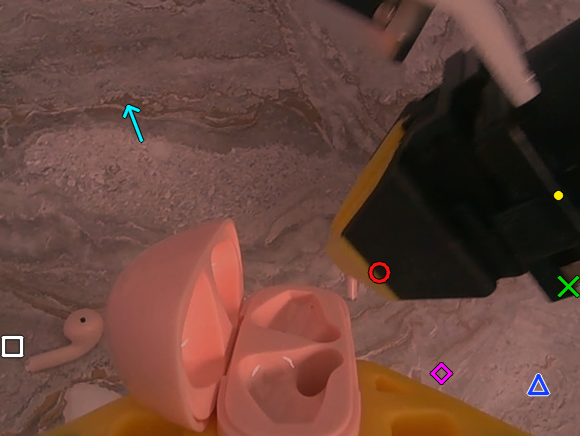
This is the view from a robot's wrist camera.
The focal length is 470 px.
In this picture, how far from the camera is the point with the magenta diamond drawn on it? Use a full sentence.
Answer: Along the camera's viewing axis, the point with the magenta diamond drawn on it is 0.243 m out.
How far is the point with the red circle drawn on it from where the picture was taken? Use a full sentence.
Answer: The depth at the point with the red circle drawn on it is 0.180 m.
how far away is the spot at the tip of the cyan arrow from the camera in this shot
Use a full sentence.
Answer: The camera sees the spot at the tip of the cyan arrow at a depth of 0.254 m.
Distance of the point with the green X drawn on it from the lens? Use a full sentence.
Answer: The distance from the camera to the point with the green X drawn on it is 0.147 m.
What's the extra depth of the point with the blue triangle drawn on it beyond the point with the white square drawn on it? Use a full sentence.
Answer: The camera's distance to the point with the blue triangle drawn on it is greater than its distance to the point with the white square drawn on it by 0.073 m.
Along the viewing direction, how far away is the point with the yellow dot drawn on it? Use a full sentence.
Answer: The point with the yellow dot drawn on it has a depth from the camera of 0.126 m.
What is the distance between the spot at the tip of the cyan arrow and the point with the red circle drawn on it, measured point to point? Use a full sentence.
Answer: A straight line from the spot at the tip of the cyan arrow to the point with the red circle drawn on it would be 0.164 m long.
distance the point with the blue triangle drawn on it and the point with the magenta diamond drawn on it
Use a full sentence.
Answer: The point with the magenta diamond drawn on it lies at a distance from the point with the blue triangle drawn on it of about 0.061 m.
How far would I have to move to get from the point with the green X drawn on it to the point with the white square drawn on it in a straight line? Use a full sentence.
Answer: Measured point to point, the point with the green X drawn on it and the point with the white square drawn on it are 0.204 m apart.
